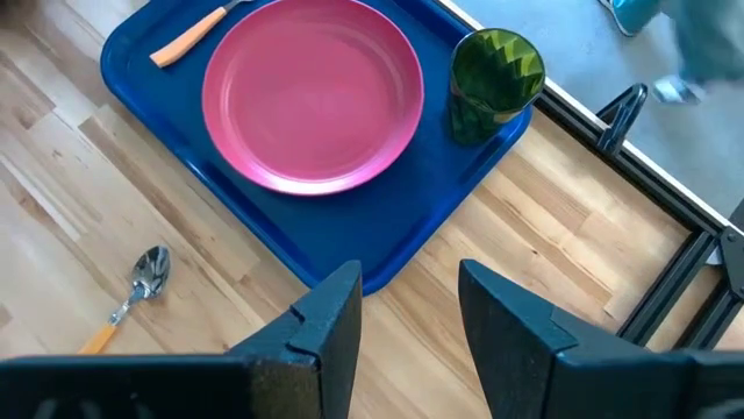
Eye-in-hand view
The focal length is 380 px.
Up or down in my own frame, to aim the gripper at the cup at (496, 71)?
up
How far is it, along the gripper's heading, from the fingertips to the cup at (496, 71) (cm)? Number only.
32.5
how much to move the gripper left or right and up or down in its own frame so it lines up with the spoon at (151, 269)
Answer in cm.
26.2 to the left, 15.0 down
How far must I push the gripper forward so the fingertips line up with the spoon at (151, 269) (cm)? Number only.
26.8
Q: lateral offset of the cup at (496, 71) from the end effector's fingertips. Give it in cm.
11.2 to the right
